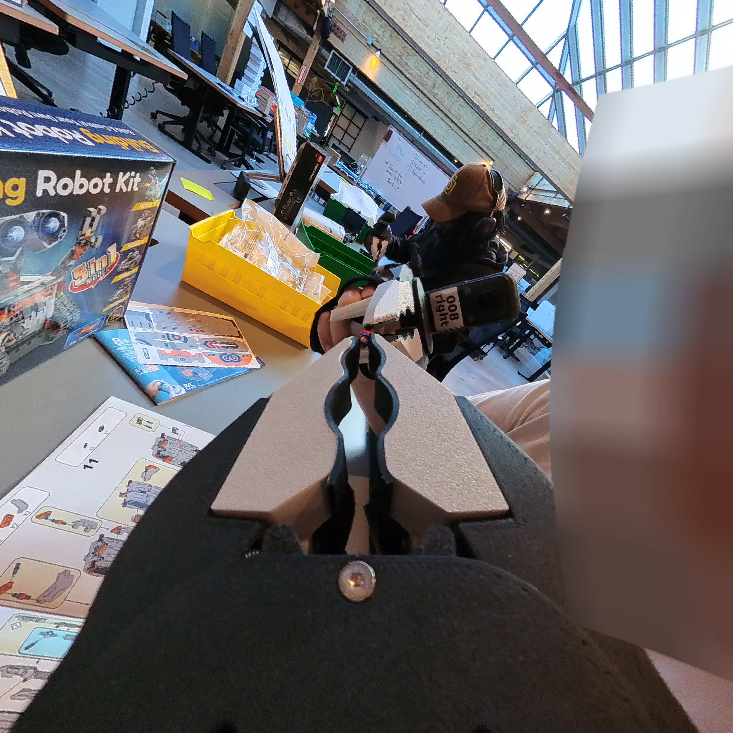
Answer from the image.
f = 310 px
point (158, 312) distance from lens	46 cm.
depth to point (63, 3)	156 cm.
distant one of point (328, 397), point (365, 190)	Point (365, 190).
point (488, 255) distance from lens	101 cm.
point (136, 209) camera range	31 cm.
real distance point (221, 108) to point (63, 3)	257 cm.
